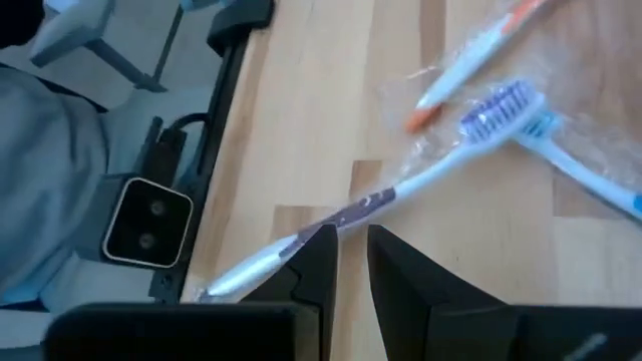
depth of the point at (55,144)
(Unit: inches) Looks like 21.1 inches.
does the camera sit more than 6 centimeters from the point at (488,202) Yes.
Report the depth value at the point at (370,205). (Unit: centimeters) Looks like 14.3 centimeters.
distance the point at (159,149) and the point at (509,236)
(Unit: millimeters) roughly 187 millimeters
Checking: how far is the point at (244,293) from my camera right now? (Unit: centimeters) 17.4 centimeters or so.
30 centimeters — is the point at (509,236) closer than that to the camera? Yes.
